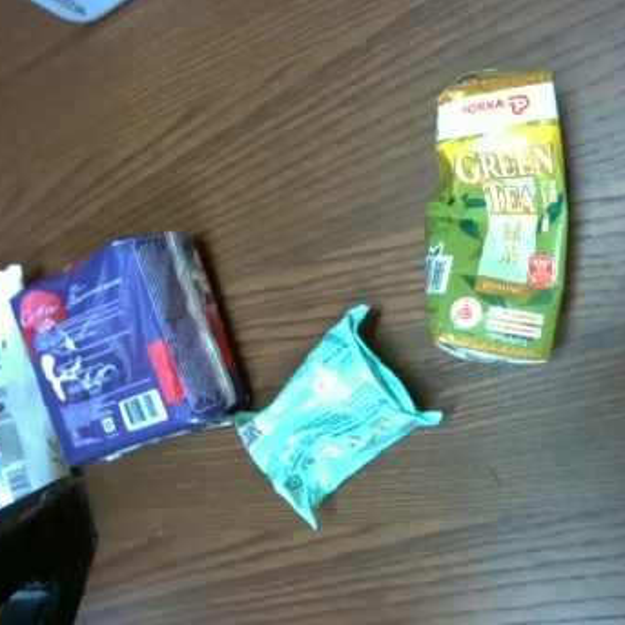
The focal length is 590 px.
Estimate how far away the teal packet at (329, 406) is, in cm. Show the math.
True size ≈ 6.5 cm
Edge pixels: (298, 370), (373, 457)
Size in the image = sqrt((373 - 298)^2 + (457 - 370)^2) = 115 px
Depth = focal length * true size / size in the image = 590 * 6.5 / 115 = 33.3 cm
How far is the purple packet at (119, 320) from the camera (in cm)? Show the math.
True size ≈ 11.6 cm
Edge pixels: (96, 253), (159, 438)
Size in the image = sqrt((159 - 96)^2 + (438 - 253)^2) = 195 px
Depth = focal length * true size / size in the image = 590 * 11.6 / 195 = 35.1 cm
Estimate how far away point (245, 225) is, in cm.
38.0
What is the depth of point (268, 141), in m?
0.370
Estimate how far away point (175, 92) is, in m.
0.398
